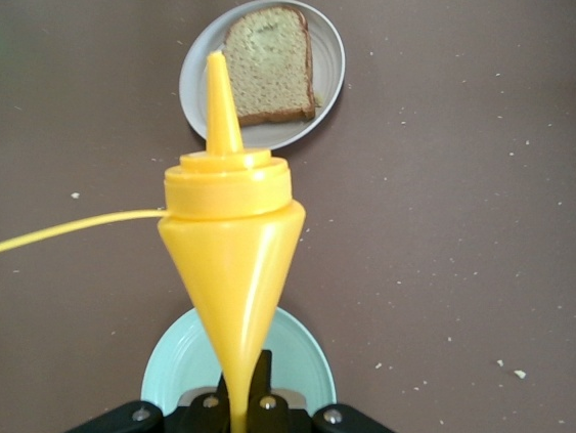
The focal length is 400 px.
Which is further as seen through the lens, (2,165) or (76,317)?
(2,165)

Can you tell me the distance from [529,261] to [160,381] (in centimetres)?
38.3

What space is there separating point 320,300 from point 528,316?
0.624ft

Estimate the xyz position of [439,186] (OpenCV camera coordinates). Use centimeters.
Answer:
(15.4, -3.0, 40.7)

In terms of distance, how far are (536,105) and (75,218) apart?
0.54 meters

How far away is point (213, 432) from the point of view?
10.1 centimetres

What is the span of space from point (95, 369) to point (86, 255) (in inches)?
5.33

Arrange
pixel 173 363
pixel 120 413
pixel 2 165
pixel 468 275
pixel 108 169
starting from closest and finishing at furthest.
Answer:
pixel 120 413 → pixel 468 275 → pixel 173 363 → pixel 108 169 → pixel 2 165

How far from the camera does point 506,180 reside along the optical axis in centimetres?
39.4

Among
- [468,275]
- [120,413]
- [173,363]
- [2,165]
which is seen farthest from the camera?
[2,165]

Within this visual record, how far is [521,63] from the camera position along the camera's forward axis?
16.62 inches

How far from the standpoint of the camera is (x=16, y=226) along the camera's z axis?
51.2cm

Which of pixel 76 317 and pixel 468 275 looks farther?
pixel 76 317

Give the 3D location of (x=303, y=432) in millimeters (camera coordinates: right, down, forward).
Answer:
(4, 61, 109)

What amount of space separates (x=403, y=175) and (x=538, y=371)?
21.7 centimetres

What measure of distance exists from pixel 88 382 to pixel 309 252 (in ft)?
0.95

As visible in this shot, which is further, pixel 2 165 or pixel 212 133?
pixel 2 165

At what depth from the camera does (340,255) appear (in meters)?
0.41

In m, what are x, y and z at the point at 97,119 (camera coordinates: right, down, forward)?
(-0.256, -0.131, 0.528)

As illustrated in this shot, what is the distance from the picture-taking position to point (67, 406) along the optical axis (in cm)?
43.3

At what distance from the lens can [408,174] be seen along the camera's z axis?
1.369ft

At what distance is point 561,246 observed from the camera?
1.210 ft

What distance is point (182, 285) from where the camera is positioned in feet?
1.45
